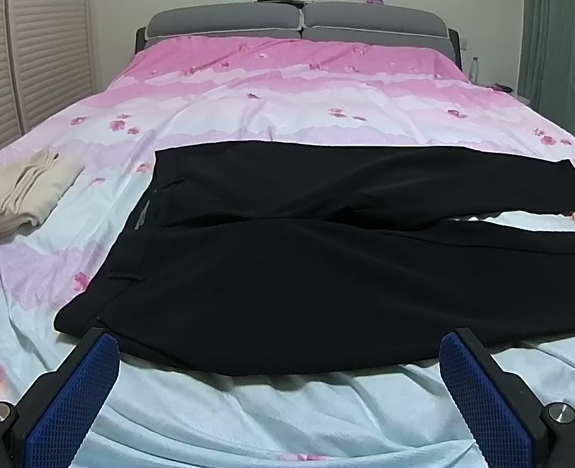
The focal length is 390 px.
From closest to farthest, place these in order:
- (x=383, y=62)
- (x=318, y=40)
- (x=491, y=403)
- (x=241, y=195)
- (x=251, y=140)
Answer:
1. (x=491, y=403)
2. (x=241, y=195)
3. (x=251, y=140)
4. (x=383, y=62)
5. (x=318, y=40)

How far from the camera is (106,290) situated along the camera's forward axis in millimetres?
401

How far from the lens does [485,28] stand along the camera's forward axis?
210.9 cm

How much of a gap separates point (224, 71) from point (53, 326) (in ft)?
4.206

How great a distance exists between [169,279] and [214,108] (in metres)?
0.620

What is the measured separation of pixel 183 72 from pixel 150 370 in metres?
1.371

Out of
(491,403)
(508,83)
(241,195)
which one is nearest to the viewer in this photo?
(491,403)

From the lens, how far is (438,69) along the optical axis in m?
1.522

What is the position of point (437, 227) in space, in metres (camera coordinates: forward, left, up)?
(0.529, -0.215, 0.008)

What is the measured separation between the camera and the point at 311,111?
35.60 inches

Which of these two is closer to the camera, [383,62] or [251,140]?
[251,140]

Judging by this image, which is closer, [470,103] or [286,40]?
[470,103]

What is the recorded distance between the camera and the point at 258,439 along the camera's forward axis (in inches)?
11.35

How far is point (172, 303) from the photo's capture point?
0.391 m

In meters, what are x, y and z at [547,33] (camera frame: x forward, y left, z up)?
(1.738, -1.592, 1.191)

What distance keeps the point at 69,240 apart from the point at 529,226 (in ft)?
2.309

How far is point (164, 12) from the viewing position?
77.49 inches

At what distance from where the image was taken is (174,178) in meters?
0.627

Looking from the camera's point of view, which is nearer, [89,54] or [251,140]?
[251,140]

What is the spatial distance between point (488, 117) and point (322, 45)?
3.100 feet

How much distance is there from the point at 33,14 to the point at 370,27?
6.030 feet

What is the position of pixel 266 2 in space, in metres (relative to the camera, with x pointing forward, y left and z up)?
(1.959, 0.115, 1.326)

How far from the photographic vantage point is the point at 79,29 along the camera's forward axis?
1.949 meters
